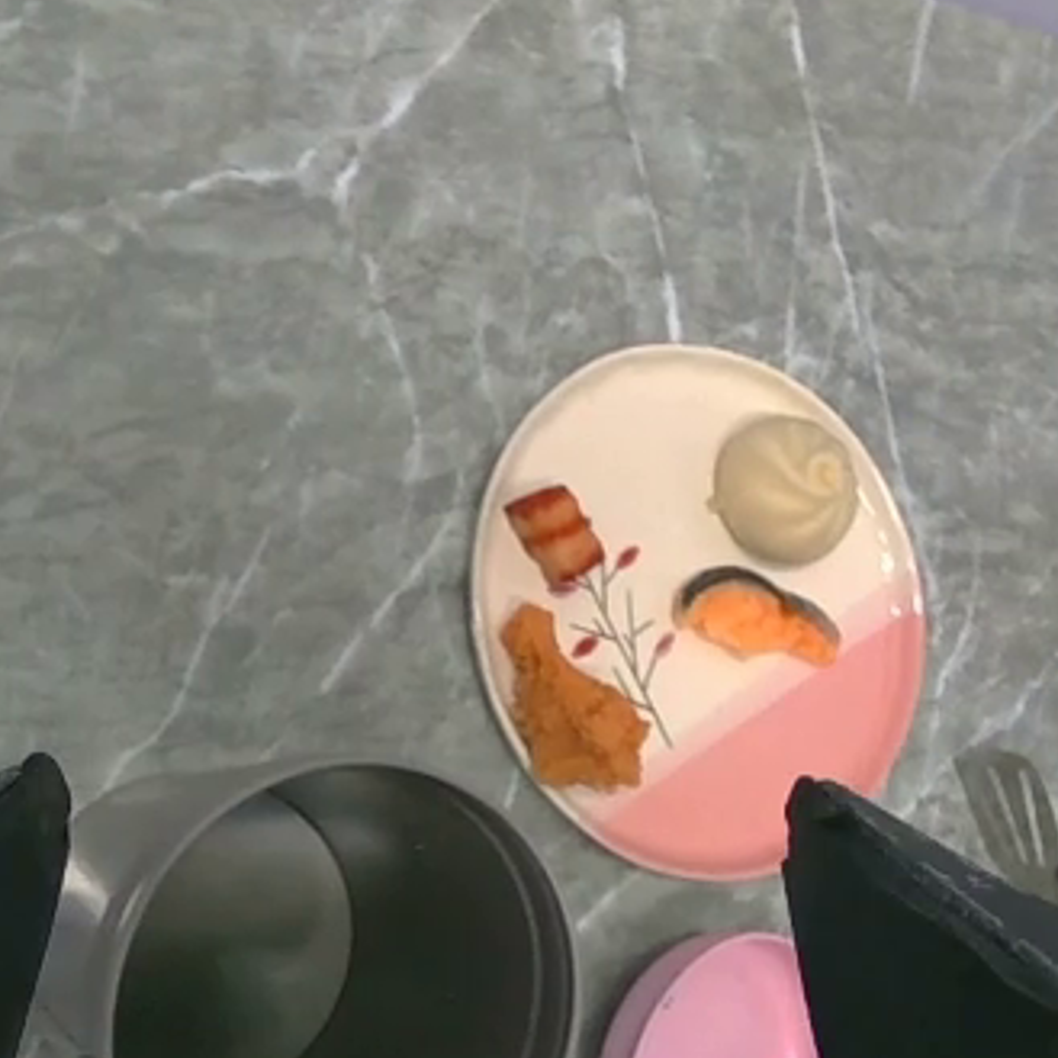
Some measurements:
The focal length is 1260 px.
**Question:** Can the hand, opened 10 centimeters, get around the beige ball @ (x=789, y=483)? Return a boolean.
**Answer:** True

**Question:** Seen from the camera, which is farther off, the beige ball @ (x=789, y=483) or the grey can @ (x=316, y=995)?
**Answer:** The beige ball.

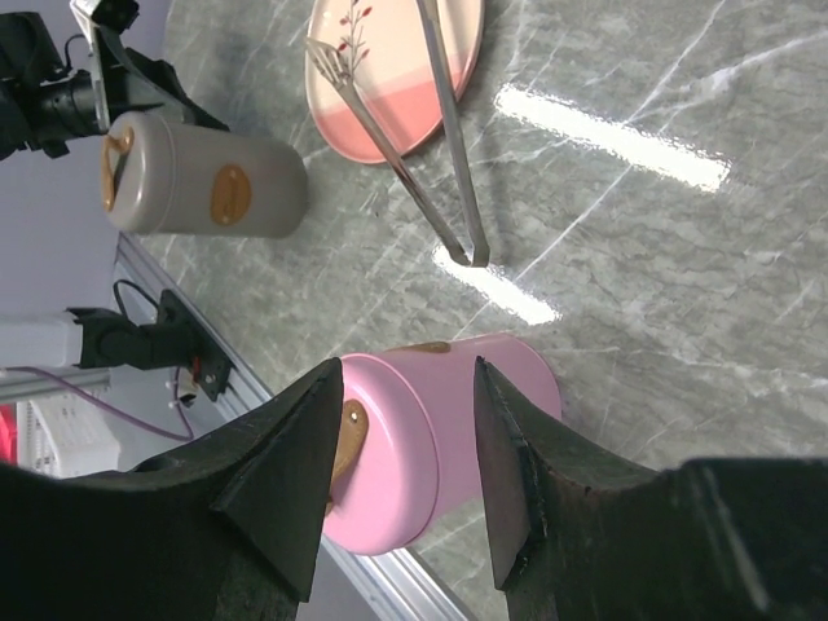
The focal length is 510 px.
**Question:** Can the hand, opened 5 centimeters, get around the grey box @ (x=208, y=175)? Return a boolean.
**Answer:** False

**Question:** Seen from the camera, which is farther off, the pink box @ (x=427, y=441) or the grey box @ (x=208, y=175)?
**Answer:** The grey box.

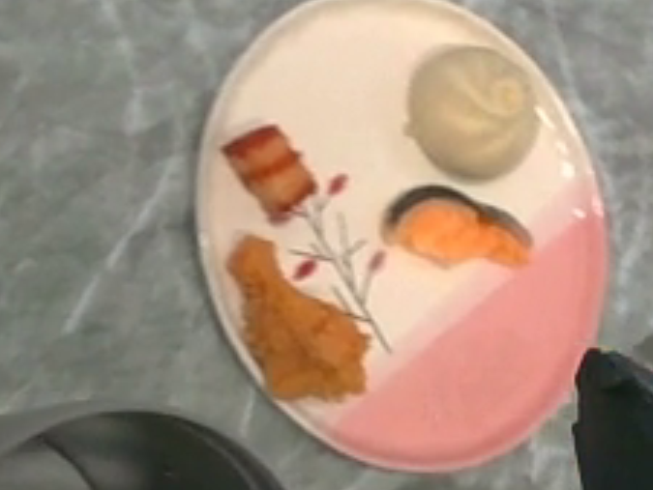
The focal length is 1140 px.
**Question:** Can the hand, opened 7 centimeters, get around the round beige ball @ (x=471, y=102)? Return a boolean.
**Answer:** True

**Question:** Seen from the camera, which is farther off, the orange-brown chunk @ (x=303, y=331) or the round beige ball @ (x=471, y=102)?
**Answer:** The round beige ball.

